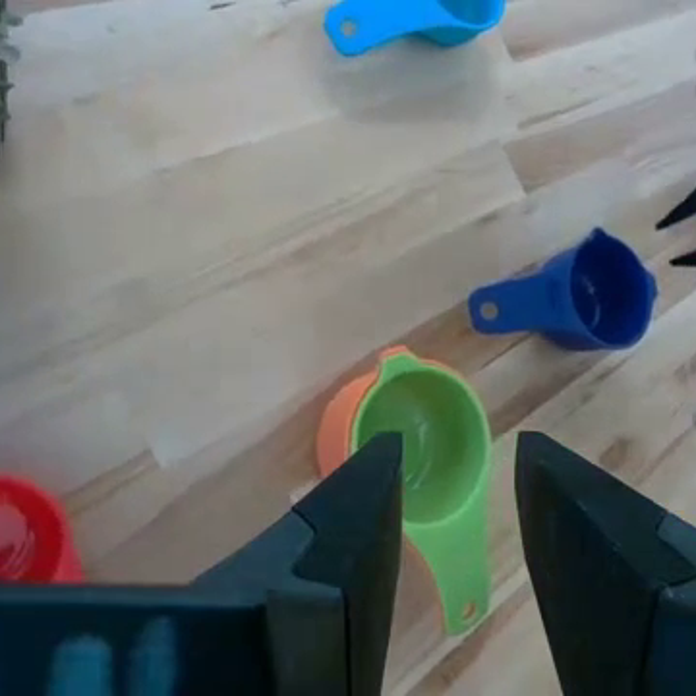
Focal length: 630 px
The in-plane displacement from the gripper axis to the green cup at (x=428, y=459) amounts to 0.1cm left and 12.2cm down.
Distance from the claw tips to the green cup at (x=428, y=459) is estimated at 24.9cm.
